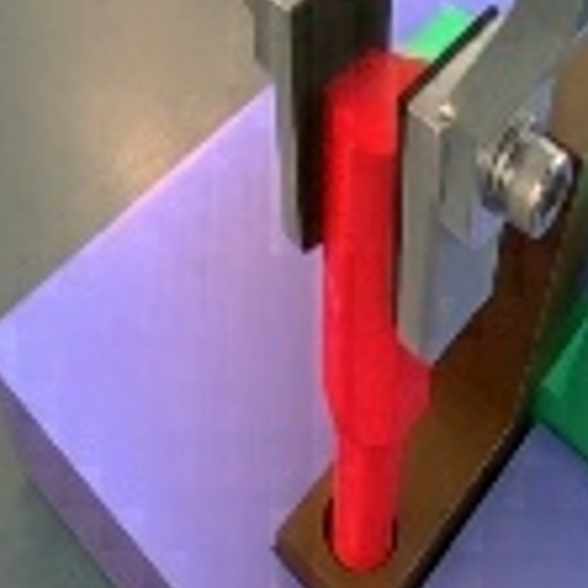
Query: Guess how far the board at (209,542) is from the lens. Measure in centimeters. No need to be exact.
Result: About 21 centimeters
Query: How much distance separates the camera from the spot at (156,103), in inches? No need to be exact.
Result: About 15 inches
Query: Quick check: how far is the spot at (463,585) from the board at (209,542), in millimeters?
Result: About 66 millimeters
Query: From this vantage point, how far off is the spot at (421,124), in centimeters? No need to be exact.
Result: About 12 centimeters
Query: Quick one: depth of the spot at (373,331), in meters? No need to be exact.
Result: About 0.16 meters
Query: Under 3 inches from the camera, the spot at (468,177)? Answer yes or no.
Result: No
